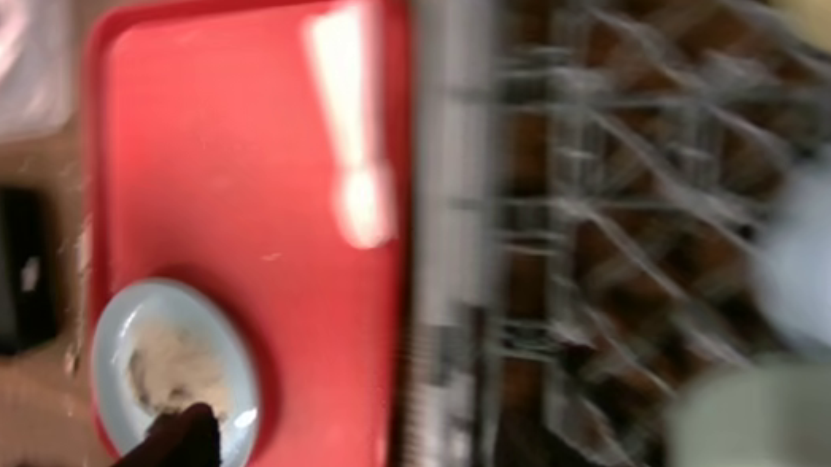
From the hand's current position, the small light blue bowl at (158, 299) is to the left.
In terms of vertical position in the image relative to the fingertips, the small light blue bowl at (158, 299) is further up.
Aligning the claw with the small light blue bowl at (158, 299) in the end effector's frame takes 0.171 m to the left and 0.158 m down.
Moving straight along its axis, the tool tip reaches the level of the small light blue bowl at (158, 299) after 0.307 m.
